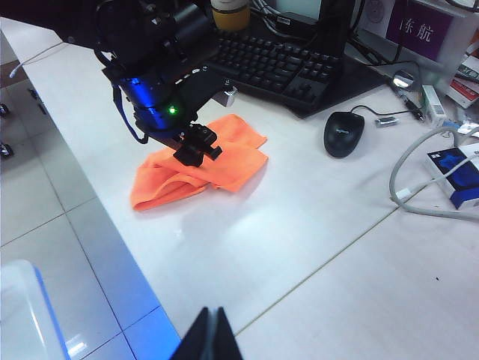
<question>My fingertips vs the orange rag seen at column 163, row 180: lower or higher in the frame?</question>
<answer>lower</answer>
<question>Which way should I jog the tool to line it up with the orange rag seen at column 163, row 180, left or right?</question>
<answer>left</answer>
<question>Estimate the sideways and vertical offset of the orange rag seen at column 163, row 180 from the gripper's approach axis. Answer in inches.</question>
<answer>left by 4.8; down by 7.6</answer>
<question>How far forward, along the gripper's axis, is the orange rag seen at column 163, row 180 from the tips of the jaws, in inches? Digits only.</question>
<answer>14.9</answer>
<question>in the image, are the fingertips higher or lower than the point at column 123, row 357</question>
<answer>higher</answer>
